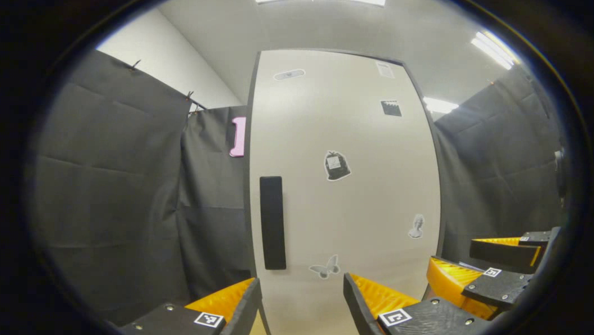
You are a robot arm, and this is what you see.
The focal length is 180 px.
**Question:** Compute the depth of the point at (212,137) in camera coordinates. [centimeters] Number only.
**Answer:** 107.7

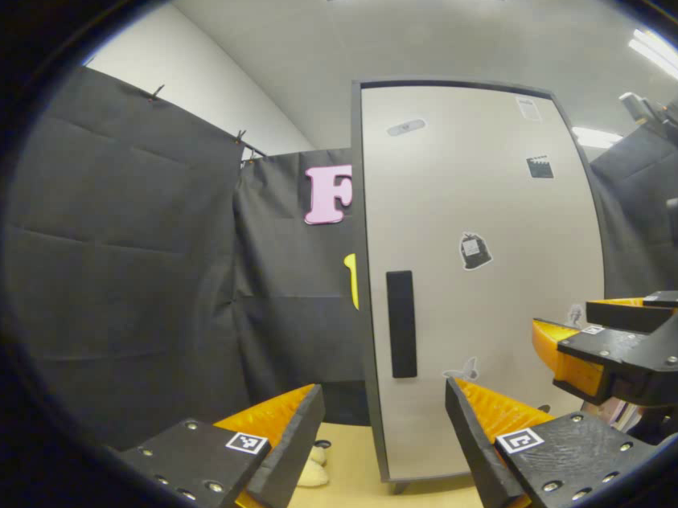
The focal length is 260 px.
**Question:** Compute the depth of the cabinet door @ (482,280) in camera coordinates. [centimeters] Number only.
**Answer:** 31.0

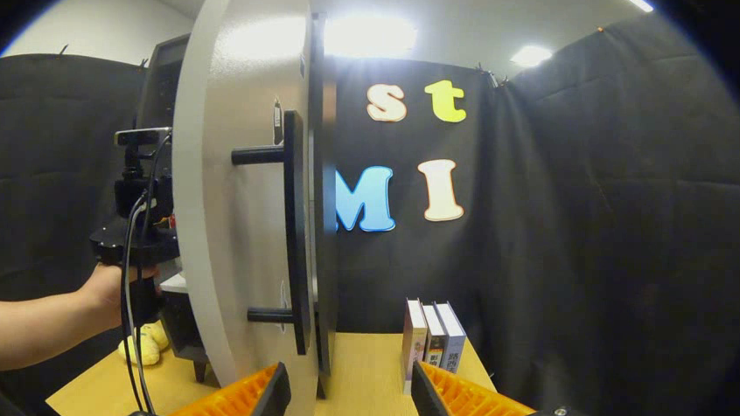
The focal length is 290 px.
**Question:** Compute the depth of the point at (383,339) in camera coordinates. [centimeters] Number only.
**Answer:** 76.6

